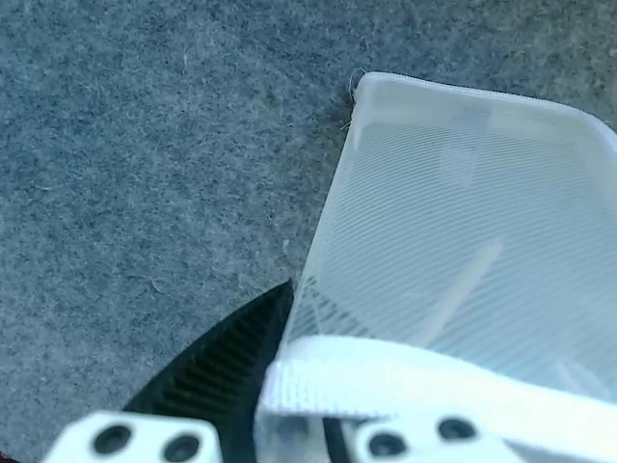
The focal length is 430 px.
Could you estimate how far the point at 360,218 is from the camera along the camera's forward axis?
24.6 centimetres

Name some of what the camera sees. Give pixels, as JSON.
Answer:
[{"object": "white woven strap", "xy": [386, 379]}]

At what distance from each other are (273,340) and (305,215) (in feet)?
0.498

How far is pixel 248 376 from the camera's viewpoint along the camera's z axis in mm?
95

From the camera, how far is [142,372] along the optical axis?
0.879 feet

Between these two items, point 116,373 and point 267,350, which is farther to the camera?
point 116,373

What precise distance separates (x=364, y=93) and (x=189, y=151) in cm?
10.6

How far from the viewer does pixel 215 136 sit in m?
0.249

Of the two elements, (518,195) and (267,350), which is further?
(518,195)

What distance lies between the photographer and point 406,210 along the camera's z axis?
24.5 centimetres

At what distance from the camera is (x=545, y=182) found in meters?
0.247

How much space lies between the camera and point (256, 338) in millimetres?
109

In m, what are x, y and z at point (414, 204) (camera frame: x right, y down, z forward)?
(0.058, -0.015, 0.246)

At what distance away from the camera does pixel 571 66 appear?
25.5cm

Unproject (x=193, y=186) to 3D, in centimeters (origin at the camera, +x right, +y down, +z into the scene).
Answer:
(-6.8, -2.5, 25.2)

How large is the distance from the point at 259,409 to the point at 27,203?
0.738 feet

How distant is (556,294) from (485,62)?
135 mm
